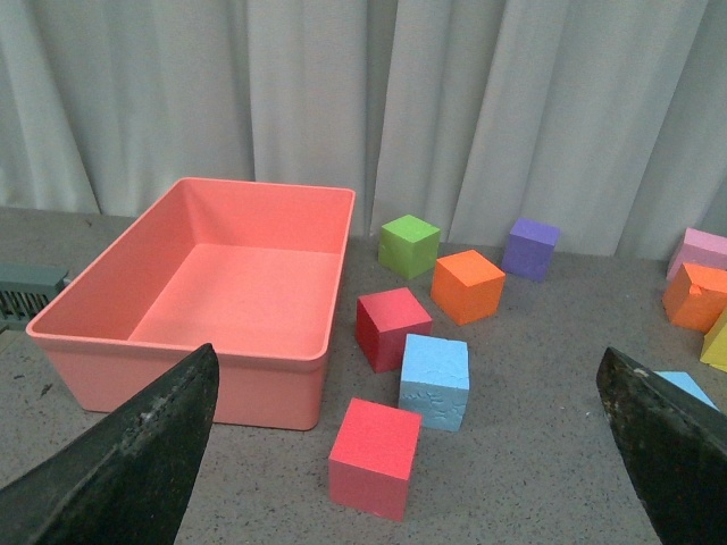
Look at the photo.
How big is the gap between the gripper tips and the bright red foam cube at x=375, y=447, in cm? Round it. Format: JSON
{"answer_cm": 26}

